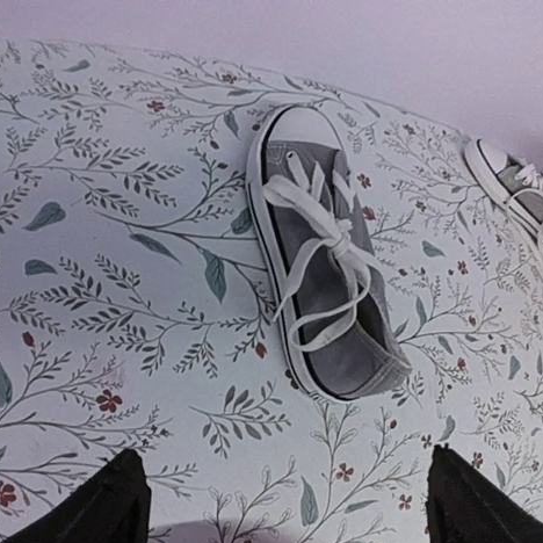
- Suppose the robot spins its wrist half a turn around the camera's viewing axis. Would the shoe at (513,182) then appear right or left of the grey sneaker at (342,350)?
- Left
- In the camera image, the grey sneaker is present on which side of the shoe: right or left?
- Left
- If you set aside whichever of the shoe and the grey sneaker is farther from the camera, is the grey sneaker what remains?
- Yes
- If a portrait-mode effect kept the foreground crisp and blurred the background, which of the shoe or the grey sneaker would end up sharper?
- The grey sneaker
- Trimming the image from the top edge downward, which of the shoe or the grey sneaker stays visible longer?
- The grey sneaker
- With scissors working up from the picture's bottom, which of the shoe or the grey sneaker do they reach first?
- The grey sneaker
